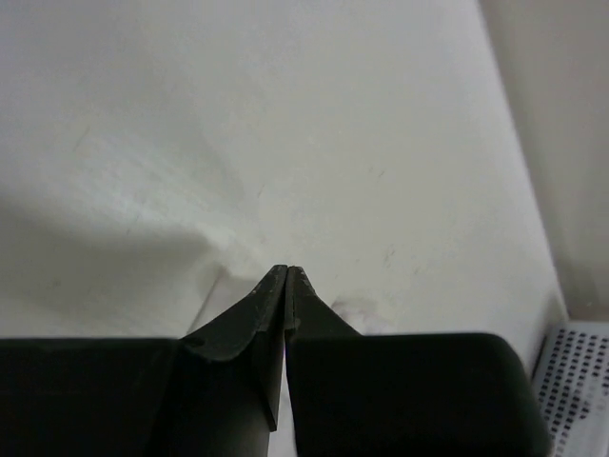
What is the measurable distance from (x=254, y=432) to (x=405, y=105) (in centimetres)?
23.0

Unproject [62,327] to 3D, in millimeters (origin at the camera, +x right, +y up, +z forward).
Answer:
(-84, -34, 132)

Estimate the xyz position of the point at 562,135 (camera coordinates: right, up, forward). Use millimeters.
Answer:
(270, 100, 373)

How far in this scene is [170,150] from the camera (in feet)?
0.486

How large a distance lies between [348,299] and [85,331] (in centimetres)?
15.1

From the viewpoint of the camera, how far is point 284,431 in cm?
21.7

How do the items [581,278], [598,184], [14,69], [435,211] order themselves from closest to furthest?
1. [14,69]
2. [435,211]
3. [598,184]
4. [581,278]

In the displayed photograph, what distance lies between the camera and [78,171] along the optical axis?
0.128 m

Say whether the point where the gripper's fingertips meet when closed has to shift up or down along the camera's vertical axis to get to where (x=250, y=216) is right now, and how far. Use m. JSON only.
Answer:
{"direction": "up", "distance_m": 0.025}

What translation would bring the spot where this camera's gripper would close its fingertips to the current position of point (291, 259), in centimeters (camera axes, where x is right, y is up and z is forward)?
(0.2, 0.3, 5.1)

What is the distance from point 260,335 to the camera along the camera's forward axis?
8.0 centimetres

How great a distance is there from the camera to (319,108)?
0.197 meters

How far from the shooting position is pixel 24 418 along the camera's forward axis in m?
0.029

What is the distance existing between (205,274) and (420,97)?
0.192 meters

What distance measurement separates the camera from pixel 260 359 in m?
0.074

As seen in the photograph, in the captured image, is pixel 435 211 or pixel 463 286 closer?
pixel 435 211

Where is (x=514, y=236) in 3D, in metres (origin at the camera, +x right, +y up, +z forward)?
(0.251, -0.003, 0.426)

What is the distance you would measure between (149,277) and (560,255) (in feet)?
2.054

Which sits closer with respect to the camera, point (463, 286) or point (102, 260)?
point (102, 260)

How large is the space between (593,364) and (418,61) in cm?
53.4

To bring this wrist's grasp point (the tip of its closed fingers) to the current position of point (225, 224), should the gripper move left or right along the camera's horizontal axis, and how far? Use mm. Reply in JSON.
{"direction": "left", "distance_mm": 28}

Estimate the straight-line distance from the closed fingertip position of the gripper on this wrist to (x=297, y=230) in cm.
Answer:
5.4

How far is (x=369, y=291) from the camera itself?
9.94 inches

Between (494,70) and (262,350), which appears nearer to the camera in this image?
(262,350)

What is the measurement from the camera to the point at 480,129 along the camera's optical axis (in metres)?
0.325

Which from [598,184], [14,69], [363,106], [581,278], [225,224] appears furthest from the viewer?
[581,278]

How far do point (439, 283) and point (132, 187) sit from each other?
0.264 metres
